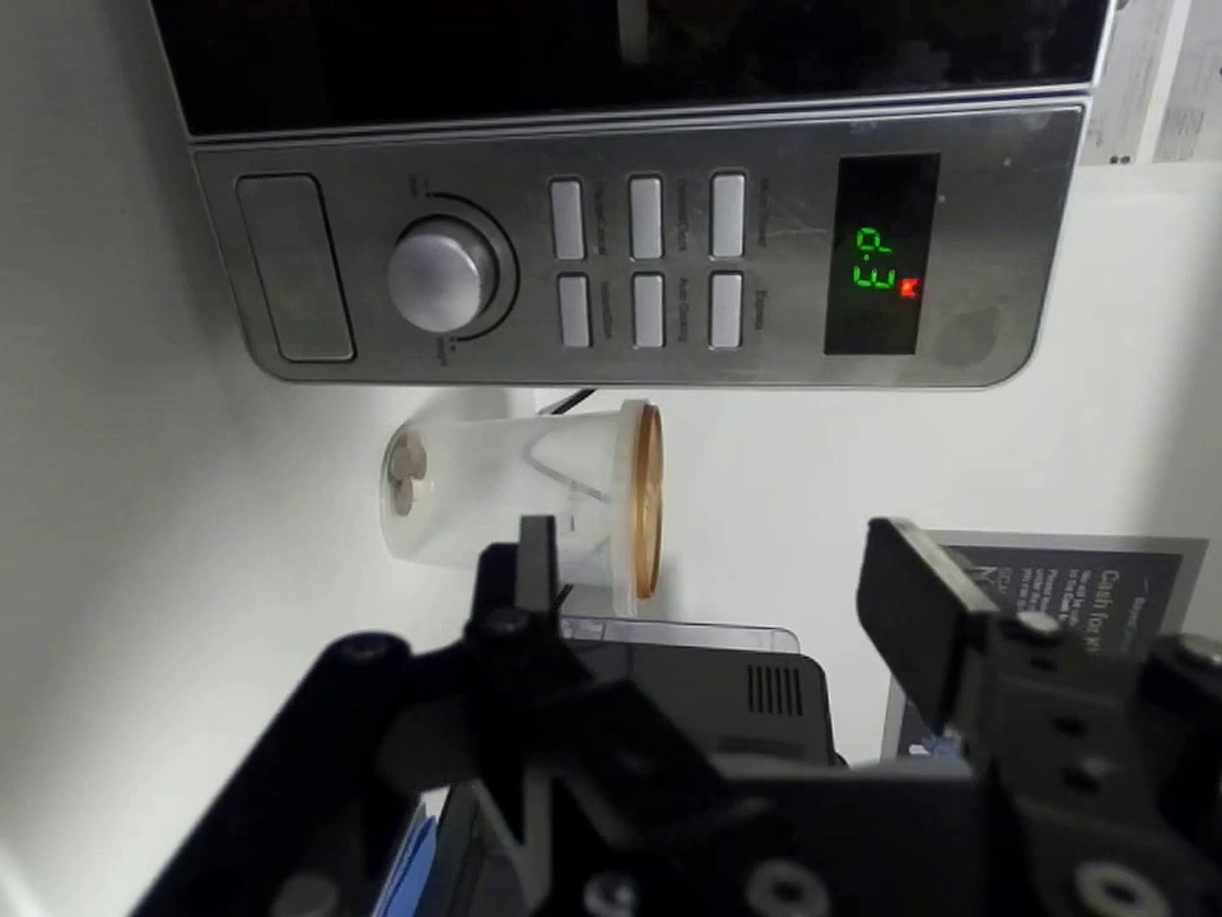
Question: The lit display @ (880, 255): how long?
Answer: around 5.3cm

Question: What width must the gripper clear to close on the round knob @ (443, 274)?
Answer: around 3.3cm

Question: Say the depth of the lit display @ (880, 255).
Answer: around 24.4cm

